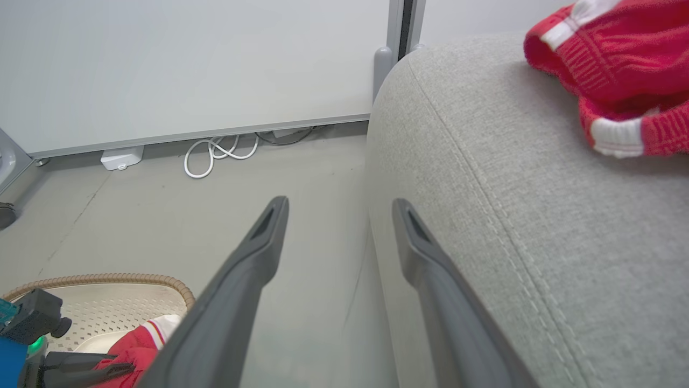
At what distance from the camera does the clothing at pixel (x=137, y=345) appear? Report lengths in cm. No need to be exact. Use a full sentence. The clothing at pixel (x=137, y=345) is at a depth of 33 centimetres.
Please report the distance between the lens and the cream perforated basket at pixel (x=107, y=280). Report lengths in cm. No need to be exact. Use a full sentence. From where the picture was taken, the cream perforated basket at pixel (x=107, y=280) is about 32 centimetres away.
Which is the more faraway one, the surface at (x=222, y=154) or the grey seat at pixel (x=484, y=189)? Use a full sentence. Of the surface at (x=222, y=154) and the grey seat at pixel (x=484, y=189), the more remote from the camera is the surface at (x=222, y=154).
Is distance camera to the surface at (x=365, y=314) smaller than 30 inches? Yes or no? yes
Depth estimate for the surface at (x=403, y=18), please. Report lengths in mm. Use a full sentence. The surface at (x=403, y=18) is at a depth of 536 millimetres.
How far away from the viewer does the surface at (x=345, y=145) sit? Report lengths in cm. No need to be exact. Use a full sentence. Looking through the camera, the surface at (x=345, y=145) is about 72 centimetres away.
